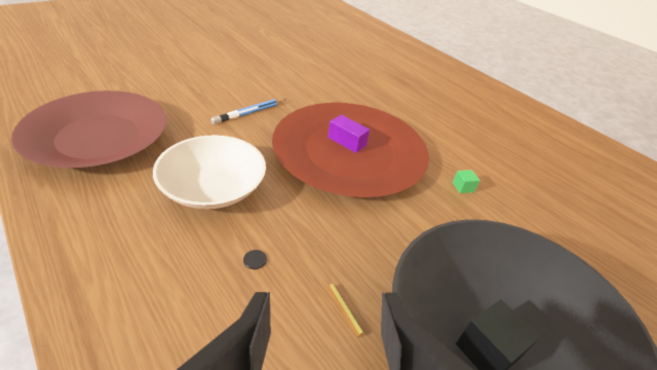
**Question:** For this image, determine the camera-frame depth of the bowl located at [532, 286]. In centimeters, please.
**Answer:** 33.4 cm.

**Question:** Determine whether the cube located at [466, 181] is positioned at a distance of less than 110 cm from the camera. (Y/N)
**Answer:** Y.

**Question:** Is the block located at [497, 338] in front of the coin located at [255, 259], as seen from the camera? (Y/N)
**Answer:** Y.

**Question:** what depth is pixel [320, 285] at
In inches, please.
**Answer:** 13.4 in.

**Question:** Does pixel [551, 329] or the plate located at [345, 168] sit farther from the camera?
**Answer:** The plate located at [345, 168].

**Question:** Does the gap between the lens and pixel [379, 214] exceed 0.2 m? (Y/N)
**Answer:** Y.

